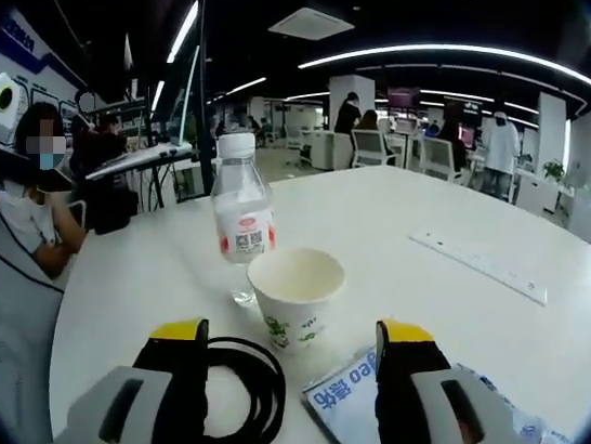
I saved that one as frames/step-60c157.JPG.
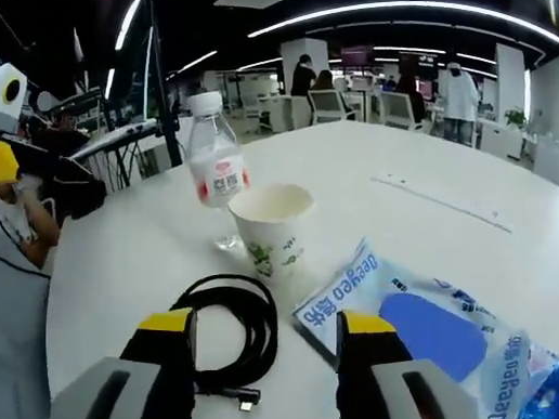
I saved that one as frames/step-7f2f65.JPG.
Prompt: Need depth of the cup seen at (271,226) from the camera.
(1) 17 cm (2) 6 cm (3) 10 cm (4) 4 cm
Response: (1)

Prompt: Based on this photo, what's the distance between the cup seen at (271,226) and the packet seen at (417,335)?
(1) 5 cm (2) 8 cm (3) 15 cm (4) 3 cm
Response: (3)

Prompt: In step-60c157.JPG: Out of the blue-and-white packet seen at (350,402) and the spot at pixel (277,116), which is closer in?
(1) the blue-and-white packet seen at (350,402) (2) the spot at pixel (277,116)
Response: (1)

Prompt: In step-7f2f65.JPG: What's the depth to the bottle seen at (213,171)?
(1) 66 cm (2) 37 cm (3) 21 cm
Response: (3)

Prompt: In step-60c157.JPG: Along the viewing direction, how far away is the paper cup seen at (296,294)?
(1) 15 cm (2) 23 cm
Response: (1)

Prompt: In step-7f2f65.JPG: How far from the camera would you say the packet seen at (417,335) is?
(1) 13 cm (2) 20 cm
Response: (1)

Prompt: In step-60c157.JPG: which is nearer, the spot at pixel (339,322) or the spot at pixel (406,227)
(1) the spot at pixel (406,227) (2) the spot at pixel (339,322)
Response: (2)

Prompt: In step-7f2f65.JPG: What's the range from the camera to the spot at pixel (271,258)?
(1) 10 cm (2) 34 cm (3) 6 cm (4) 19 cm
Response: (4)

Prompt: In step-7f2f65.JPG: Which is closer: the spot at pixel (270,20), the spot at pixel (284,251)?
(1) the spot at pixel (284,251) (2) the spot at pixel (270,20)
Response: (1)

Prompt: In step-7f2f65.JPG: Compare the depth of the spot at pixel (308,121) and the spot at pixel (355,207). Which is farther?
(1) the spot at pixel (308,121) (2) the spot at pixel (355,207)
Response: (1)

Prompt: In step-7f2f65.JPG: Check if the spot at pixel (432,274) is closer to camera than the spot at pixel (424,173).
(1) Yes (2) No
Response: (1)

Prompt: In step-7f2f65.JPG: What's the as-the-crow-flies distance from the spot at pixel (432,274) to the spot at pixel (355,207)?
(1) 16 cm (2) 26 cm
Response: (1)

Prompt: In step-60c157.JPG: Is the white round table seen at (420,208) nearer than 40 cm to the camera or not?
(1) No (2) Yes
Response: (1)

